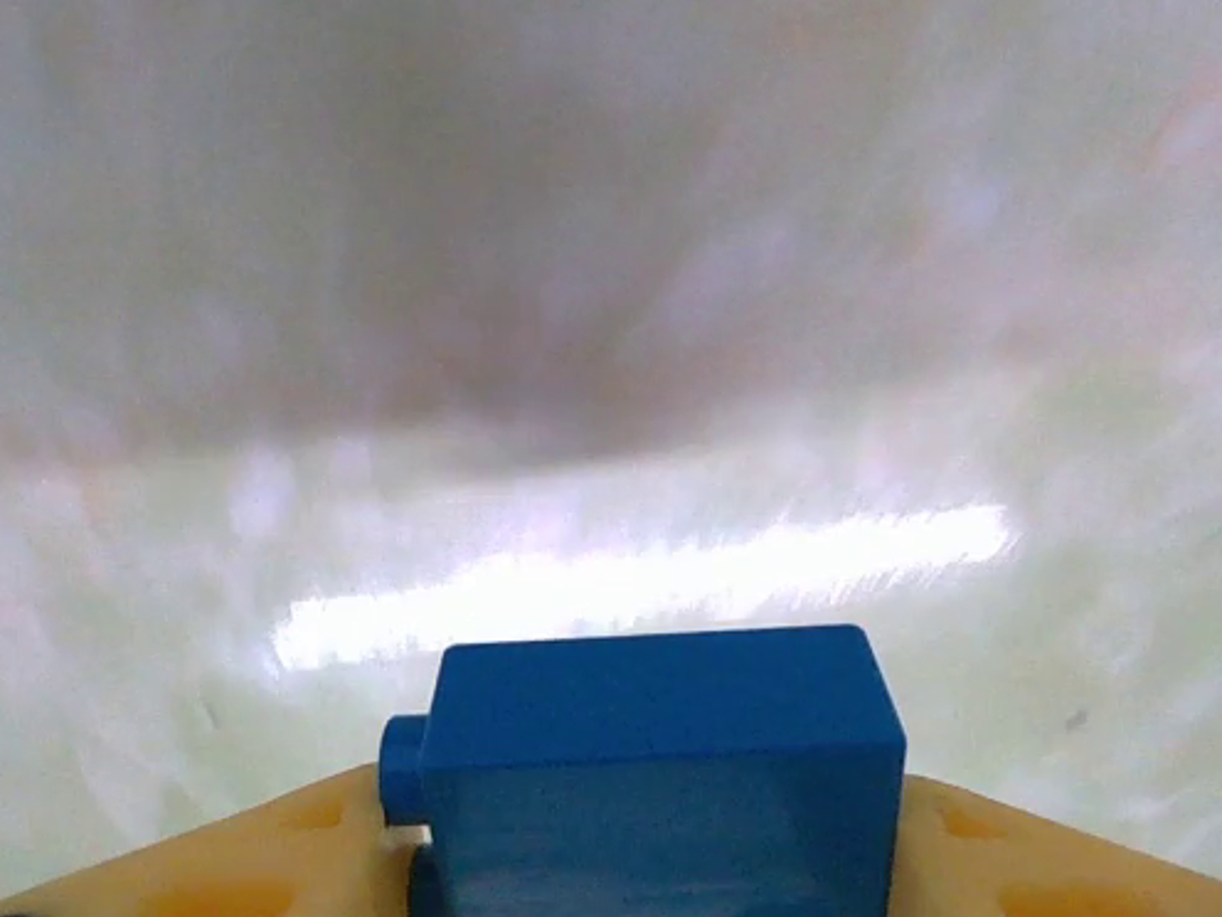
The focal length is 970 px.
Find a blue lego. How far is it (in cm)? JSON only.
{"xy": [659, 814], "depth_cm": 8.0}
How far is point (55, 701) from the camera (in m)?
0.147
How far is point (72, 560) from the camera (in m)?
0.140
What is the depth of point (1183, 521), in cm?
15.5
